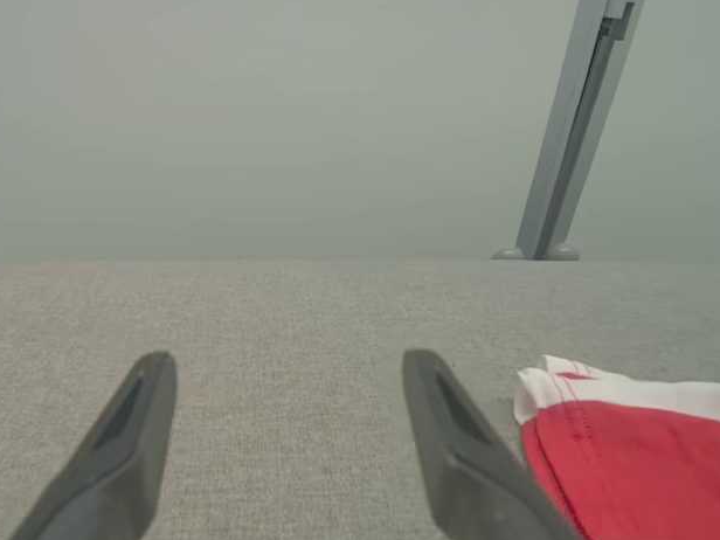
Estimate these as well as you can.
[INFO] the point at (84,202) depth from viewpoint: 24.3 inches.
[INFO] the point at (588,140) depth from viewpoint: 26.8 inches.
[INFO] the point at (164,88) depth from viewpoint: 22.7 inches.
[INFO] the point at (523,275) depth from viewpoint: 14.7 inches.
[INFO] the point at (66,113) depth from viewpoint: 22.5 inches.
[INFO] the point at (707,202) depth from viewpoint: 28.8 inches.
